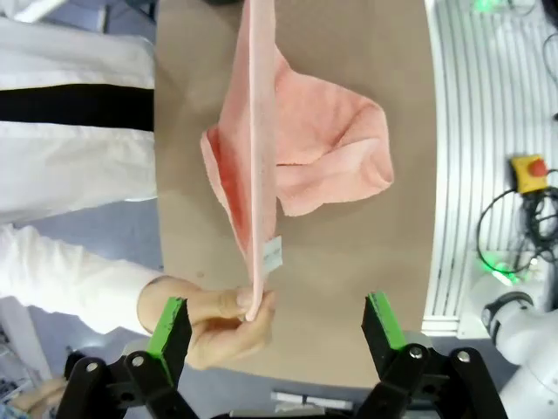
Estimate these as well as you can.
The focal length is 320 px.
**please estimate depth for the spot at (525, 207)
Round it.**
~60 cm

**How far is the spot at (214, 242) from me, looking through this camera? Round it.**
~67 cm

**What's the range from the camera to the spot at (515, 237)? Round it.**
~62 cm

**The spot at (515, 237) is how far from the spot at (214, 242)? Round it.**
~72 cm

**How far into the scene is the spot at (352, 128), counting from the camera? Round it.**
~52 cm

